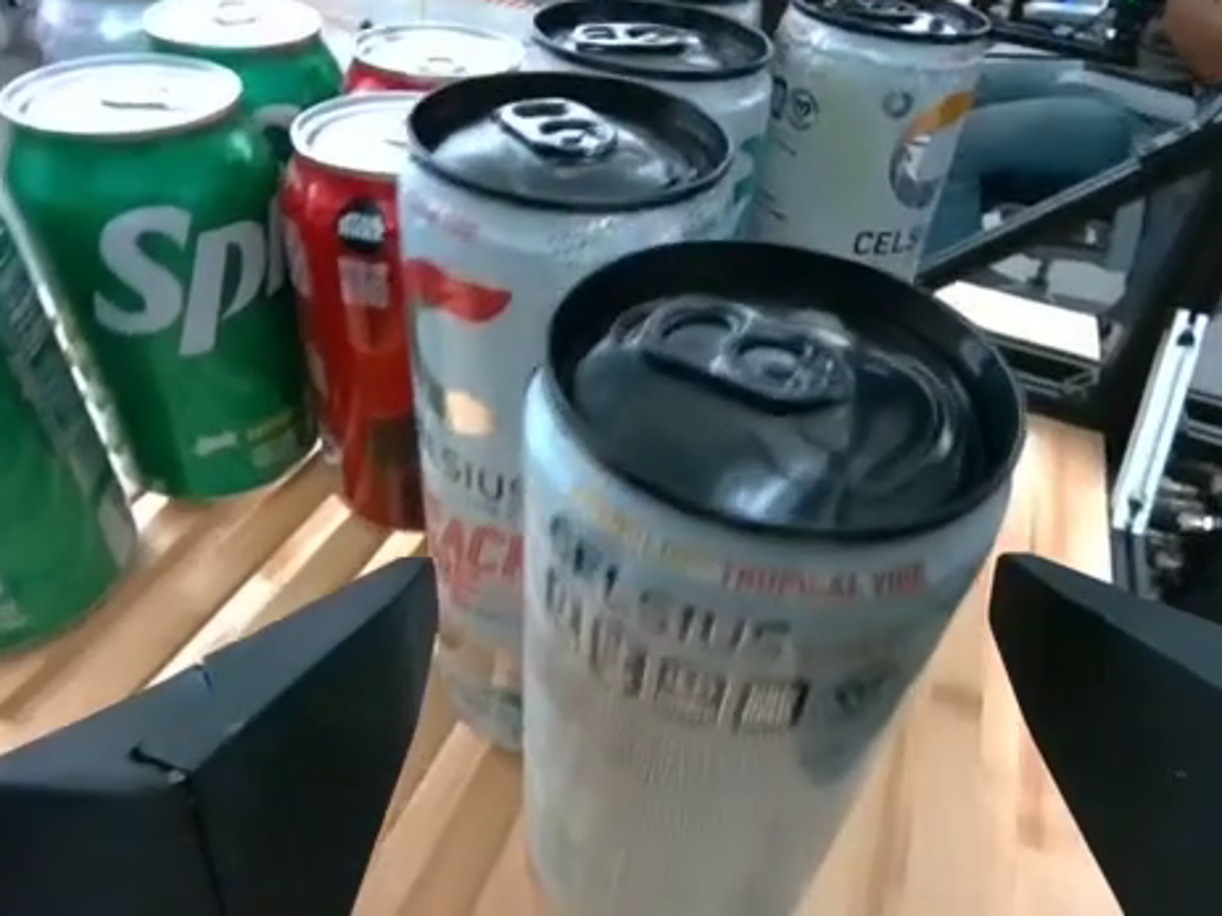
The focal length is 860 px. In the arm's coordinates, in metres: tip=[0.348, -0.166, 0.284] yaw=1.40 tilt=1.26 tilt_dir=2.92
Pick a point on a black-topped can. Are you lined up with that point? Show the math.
Black-topped can: at (777, 418)
Going straight down, the gripper lands at: (723, 596)
Error right in the image ~ 0.002 m
Error up in the image ~ 0.005 m
Image right, in the arm's axes = (cos(yaw), sin(yaw)) = (cos(1.40), sin(1.40)) = (0.170, 0.985)
Image up, in the arm's axes = (-sin(yaw), cos(yaw)) = (-0.985, 0.170)
Move = error right * image right + error up * image up = 0.002 * (0.170, 0.985) + 0.005 * (-0.985, 0.170) = (-0.005, 0.003) m
Goal = tip + move = (0.348, -0.166) + (-0.005, 0.003) = (0.343, -0.163) m
Length of the move = sqrt((-0.005)**2 + 0.003**2) = 0.006 m
Lined up (within 0.02 m)? 0.006 < 0.02, so yes
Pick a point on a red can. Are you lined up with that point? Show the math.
Red can: at (349, 133)
Going straight down, the gripper lands at: (723, 596)
Error right in the image ~ -0.086 m
Error up in the image ~ 0.147 m
Image right, in the arm's axes = (cos(yaw), sin(yaw)) = (cos(1.40), sin(1.40)) = (0.170, 0.985)
Image up, in the arm's axes = (-sin(yaw), cos(yaw)) = (-0.985, 0.170)
Move = error right * image right + error up * image up = -0.086 * (0.170, 0.985) + 0.147 * (-0.985, 0.170) = (-0.159, -0.060) m
Goal = tip + move = (0.348, -0.166) + (-0.159, -0.060) = (0.189, -0.226) m
Length of the move = sqrt((-0.159)**2 + (-0.060)**2) = 0.170 m
Lined up (within 0.02 m)? 0.170 >= 0.02, so no
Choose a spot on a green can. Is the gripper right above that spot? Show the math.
Green can: at (143, 167)
Going straight down, the gripper lands at: (723, 596)
Error right in the image ~ -0.130 m
Error up in the image ~ 0.127 m
Image right, in the arm's axes = (cos(yaw), sin(yaw)) = (cos(1.40), sin(1.40)) = (0.170, 0.985)
Image up, in the arm's axes = (-sin(yaw), cos(yaw)) = (-0.985, 0.170)
Move = error right * image right + error up * image up = -0.130 * (0.170, 0.985) + 0.127 * (-0.985, 0.170) = (-0.147, -0.106) m
Goal = tip + move = (0.348, -0.166) + (-0.147, -0.106) = (0.201, -0.272) m
Length of the move = sqrt((-0.147)**2 + (-0.106)**2) = 0.181 m
Lined up (within 0.02 m)? 0.181 >= 0.02, so no
